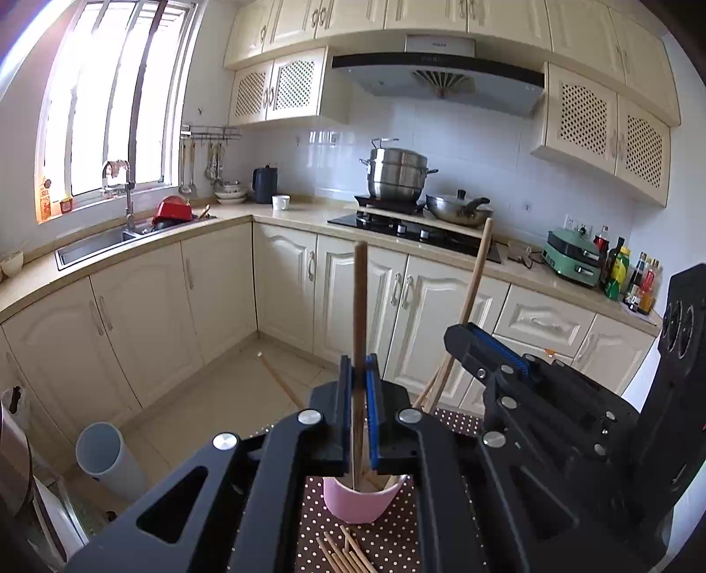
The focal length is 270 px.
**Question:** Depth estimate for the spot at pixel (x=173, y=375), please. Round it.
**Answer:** Close to 104 cm.

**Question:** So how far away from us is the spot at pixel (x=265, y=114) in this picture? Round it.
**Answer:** The camera is 132 cm from the spot at pixel (x=265, y=114).

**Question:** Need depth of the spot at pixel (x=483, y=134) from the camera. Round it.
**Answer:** It's about 114 cm away.

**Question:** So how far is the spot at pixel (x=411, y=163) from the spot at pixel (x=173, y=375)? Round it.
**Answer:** Around 148 cm.

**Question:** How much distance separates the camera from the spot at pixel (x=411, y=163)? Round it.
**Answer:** Close to 109 cm.

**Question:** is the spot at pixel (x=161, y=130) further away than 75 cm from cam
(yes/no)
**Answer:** yes

